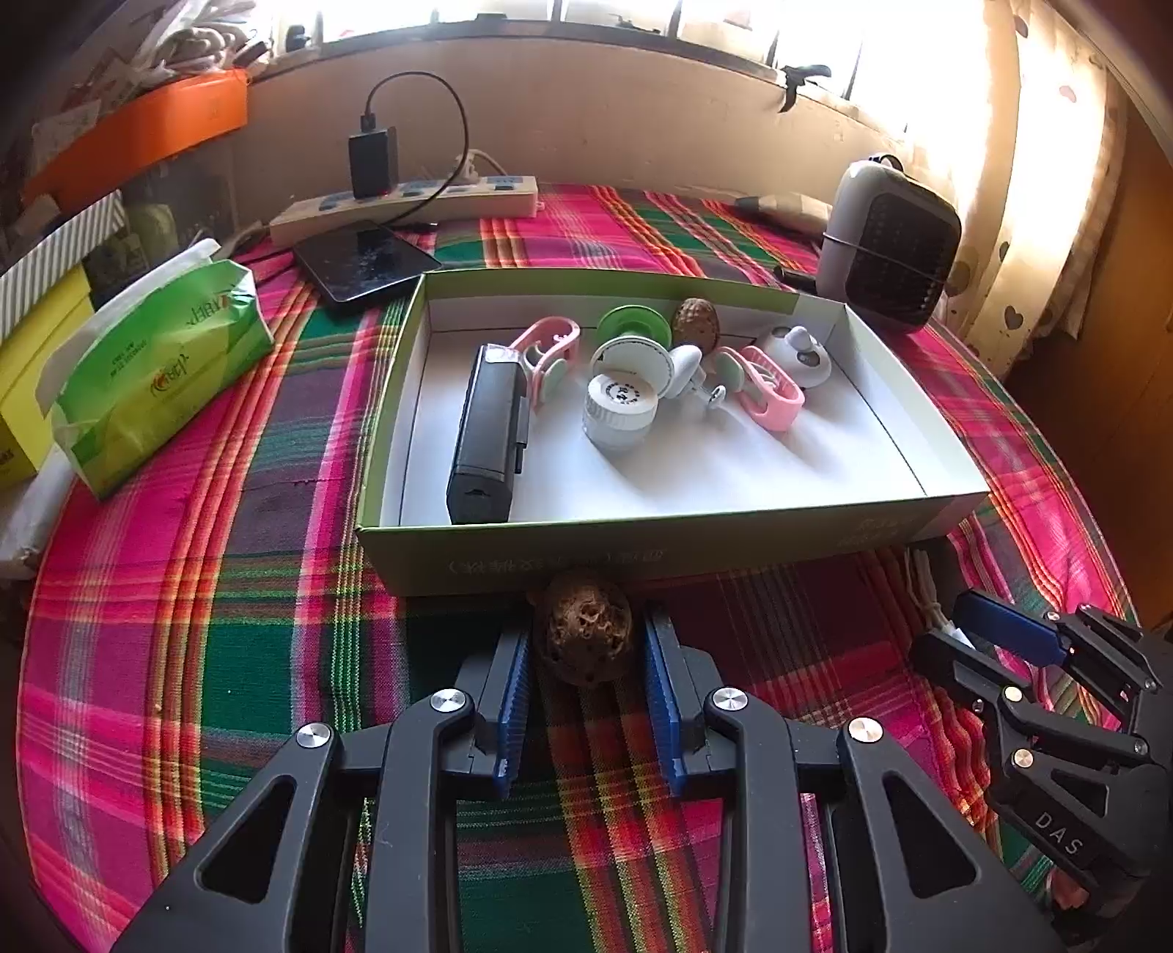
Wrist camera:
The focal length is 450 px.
- Starting at the middle of the photo, does the path to the dark tablet head towards or away from the left border?
- Towards
- Someone ordered these by distance from the lens, farthest first: the brown pitted walnut, then the power strip. Is that wrong or correct?
- Wrong
- A pointer held at the brown pitted walnut should indicate the dark tablet. Which way in the image does it aim horizontally, left or right?
- Left
- Treated as a south-up map, would the brown pitted walnut lie to the south of the power strip?
- No
- Treated as a south-up map, would the brown pitted walnut lie to the south of the dark tablet?
- No
- Does `assert z(the brown pitted walnut) <= z(the dark tablet)` pass, with z the distance along the camera's optical axis?
- Yes
